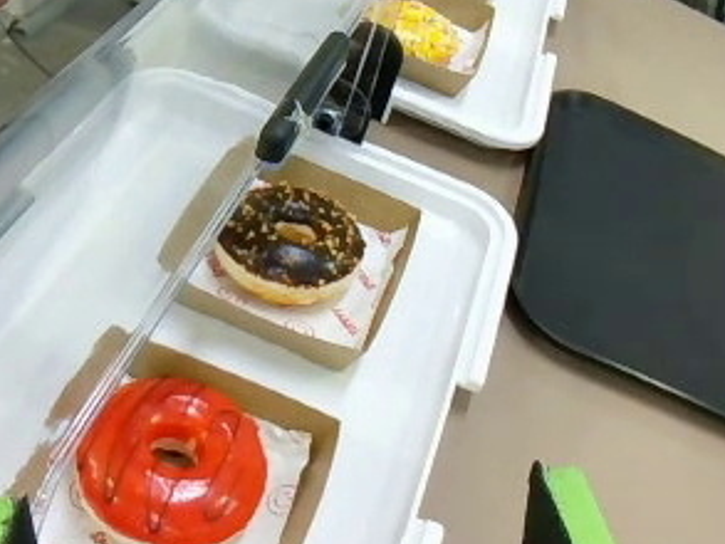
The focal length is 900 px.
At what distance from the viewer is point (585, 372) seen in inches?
23.01

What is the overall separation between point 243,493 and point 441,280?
234 mm

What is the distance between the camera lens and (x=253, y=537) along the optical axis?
16.77 inches

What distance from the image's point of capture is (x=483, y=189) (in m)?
0.689

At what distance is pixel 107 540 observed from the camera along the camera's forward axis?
401 millimetres

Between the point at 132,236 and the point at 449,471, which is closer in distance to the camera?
the point at 449,471

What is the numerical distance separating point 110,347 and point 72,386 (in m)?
0.031

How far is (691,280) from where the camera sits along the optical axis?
2.257ft

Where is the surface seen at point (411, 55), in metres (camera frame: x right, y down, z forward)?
(0.045, -0.183, 0.750)

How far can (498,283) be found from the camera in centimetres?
58.4

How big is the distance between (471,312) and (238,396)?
0.171 meters

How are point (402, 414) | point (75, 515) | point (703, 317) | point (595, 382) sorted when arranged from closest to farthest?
1. point (75, 515)
2. point (402, 414)
3. point (595, 382)
4. point (703, 317)

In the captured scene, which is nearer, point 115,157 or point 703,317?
point 115,157

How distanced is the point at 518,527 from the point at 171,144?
0.336 m

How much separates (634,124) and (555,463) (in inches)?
16.33

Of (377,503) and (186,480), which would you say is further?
(377,503)

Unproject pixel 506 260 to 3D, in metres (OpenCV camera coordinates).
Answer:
(0.097, -0.007, 0.602)

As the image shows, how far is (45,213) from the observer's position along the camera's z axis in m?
0.527

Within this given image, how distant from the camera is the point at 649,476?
0.535 metres

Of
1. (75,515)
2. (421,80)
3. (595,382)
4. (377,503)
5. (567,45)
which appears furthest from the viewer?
(567,45)

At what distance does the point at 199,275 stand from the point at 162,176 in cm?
9.1

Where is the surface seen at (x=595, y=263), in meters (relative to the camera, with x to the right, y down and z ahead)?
(0.177, -0.006, 0.665)

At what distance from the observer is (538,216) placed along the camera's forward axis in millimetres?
685
